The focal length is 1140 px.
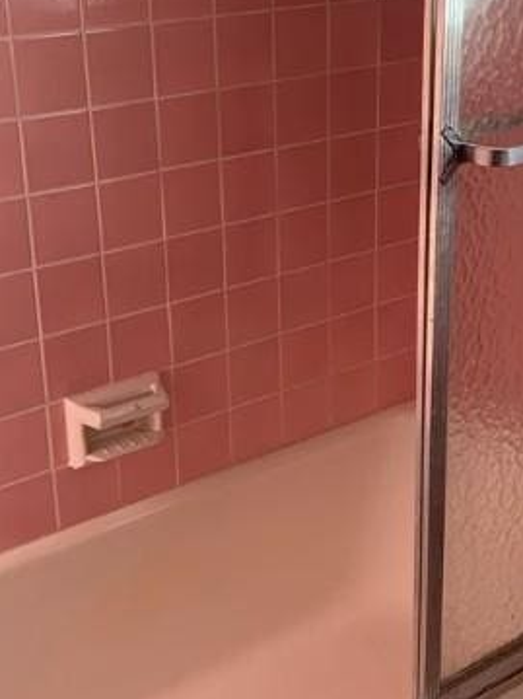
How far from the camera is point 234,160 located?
1.85 m

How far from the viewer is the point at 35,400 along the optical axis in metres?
1.77

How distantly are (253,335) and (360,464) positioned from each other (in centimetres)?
36

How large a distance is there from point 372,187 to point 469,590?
0.83m

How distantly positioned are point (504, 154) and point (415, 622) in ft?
1.97

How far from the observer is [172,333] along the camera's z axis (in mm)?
1886

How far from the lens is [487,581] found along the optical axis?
150 centimetres

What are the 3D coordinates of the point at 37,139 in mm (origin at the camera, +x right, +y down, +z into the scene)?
(-325, -306, 1642)

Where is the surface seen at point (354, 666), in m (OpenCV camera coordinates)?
(0.17, 0.57, 2.06)

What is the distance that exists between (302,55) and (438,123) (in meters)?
0.73

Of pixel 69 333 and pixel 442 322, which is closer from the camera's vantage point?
pixel 442 322

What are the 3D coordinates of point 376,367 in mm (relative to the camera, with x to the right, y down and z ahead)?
(221, 33, 2193)

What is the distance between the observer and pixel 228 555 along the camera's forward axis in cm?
204

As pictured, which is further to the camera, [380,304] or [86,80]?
[380,304]

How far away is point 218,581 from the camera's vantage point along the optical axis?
2044mm

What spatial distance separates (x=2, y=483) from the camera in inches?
69.9

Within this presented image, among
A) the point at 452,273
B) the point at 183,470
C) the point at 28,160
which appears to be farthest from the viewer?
the point at 183,470

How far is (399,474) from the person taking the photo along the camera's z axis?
2.20 meters

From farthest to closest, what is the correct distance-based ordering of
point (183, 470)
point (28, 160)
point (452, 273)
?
point (183, 470), point (28, 160), point (452, 273)

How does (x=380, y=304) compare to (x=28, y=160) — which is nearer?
(x=28, y=160)

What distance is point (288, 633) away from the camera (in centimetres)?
213

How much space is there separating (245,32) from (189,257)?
373 mm

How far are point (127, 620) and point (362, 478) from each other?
52cm
